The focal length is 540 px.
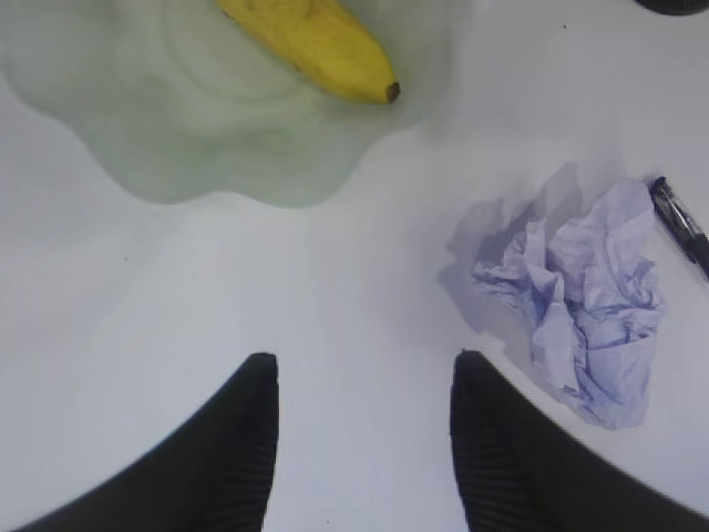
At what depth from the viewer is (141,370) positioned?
0.958 feet

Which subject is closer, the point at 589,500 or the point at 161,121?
the point at 589,500

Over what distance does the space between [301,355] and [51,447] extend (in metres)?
0.139

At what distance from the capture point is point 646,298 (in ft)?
0.854

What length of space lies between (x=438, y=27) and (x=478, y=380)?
247 millimetres

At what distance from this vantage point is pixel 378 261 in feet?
0.980

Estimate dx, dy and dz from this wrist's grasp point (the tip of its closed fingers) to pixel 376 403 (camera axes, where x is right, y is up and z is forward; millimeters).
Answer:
(9, -53, 178)

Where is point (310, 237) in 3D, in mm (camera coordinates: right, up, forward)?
(-25, 6, 297)

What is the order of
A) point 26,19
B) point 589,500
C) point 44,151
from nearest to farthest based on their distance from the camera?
point 589,500 < point 26,19 < point 44,151

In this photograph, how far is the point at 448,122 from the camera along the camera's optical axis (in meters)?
0.301

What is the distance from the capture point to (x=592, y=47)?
30.5 centimetres

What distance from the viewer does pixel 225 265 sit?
0.294 m

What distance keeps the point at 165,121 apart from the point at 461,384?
0.791ft

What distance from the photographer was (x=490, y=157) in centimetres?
30.2

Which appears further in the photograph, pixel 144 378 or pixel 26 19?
pixel 144 378

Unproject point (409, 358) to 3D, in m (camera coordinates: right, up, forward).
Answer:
(0.029, -0.060, 0.299)

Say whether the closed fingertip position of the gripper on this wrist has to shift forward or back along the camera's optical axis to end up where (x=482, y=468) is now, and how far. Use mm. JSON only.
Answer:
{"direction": "back", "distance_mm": 25}

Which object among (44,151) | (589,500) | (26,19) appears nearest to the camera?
(589,500)

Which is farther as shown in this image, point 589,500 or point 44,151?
point 44,151

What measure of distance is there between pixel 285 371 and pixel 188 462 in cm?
22.2

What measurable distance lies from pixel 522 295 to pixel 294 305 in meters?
0.119

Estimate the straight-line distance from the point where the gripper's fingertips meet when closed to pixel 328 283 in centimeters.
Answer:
17.8

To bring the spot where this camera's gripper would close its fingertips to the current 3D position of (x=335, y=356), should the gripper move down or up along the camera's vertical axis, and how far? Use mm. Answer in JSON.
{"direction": "down", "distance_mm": 27}

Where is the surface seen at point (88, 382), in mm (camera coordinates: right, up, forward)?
(-141, -71, 291)

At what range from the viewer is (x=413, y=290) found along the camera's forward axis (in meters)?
0.299

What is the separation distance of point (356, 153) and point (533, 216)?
0.342 ft

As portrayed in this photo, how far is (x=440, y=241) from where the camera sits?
0.300 m
